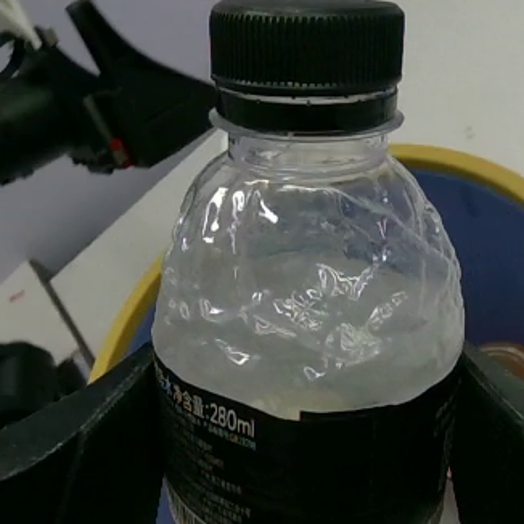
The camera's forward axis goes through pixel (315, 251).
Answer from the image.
where's the black label relative to the fingertips? xyz in centimetres, axes x right, y down, z forward

[0.2, 2.3, -4.8]

vector from the fingertips to the small bottle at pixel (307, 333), camera axes (x right, y down, z forward), in centimetres?

[0.0, -0.5, -4.9]

